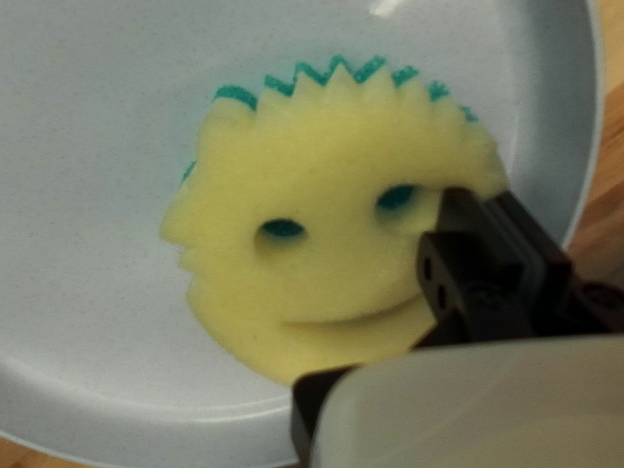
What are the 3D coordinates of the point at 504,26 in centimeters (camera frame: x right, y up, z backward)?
(5.8, 6.3, -17.4)

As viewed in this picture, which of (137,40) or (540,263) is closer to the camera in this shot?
(540,263)

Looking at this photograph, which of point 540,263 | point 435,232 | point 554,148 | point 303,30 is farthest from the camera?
point 554,148

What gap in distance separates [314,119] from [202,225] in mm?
43

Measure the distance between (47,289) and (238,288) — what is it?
0.282 ft

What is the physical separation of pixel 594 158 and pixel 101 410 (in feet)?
0.683

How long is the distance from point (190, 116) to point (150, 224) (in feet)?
0.141

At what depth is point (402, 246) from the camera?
0.533ft

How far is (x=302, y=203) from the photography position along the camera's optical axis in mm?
150

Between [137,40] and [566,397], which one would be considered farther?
[137,40]

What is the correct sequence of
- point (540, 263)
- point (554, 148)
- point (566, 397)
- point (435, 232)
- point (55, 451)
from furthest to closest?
1. point (55, 451)
2. point (554, 148)
3. point (435, 232)
4. point (540, 263)
5. point (566, 397)

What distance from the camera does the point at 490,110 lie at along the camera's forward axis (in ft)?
0.619

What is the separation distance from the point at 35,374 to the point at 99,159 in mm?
100

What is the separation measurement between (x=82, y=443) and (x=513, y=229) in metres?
0.188

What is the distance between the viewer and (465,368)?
0.078 meters

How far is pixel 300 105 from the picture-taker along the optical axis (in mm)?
137

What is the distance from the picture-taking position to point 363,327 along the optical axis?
0.179 metres

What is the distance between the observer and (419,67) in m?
0.178

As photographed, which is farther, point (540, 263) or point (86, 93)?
point (86, 93)

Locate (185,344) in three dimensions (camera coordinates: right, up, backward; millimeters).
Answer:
(-52, -45, -220)

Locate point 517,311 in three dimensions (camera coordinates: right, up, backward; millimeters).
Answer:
(40, -15, -112)

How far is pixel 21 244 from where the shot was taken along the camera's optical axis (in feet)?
0.616

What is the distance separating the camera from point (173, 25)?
16.1 centimetres
